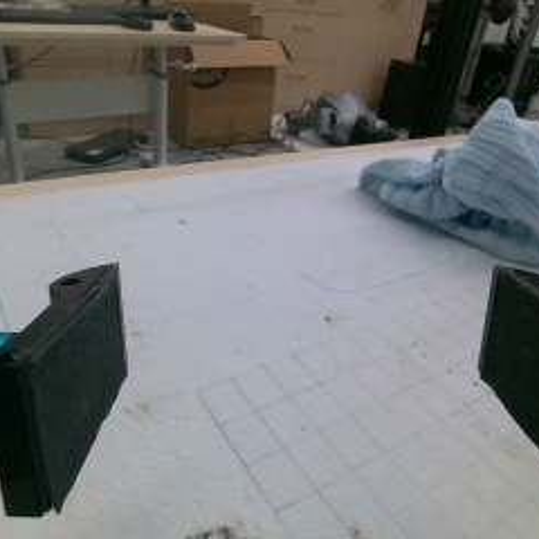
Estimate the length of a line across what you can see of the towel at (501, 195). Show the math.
Real span ≈ 10.6 cm
Endpoints: (476, 246), (538, 124)
Span in the image = sqrt((538 - 476)^2 + (246 - 124)^2) = 137 px
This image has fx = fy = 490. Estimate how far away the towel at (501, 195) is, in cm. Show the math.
Depth = focal length * real span / span in the image = 490 * 10.6 / 137 = 37.9 cm
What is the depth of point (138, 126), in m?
2.358
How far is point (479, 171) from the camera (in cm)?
37.8
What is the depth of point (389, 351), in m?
0.281
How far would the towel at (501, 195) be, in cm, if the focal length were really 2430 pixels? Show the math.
Depth = focal length * real span / span in the image = 2430 * 10.6 / 137 = 188.0 cm
